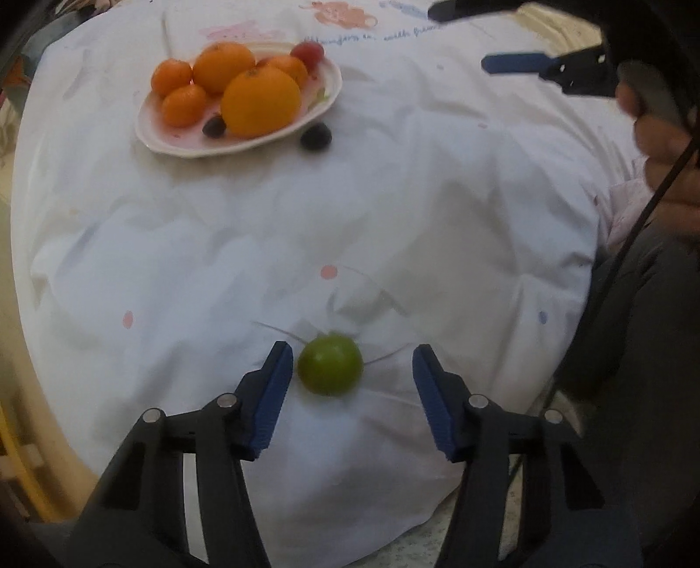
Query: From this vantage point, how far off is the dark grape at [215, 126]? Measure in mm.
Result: I'd say 172 mm.
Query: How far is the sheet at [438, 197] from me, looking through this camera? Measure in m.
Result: I'd estimate 0.174 m.
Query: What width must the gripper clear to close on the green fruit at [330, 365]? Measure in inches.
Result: Something like 1.2 in.
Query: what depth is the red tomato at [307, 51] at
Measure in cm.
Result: Maybe 18.5 cm.
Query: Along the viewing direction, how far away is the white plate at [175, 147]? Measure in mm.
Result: 153 mm.
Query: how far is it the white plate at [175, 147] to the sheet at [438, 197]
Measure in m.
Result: ~0.198 m
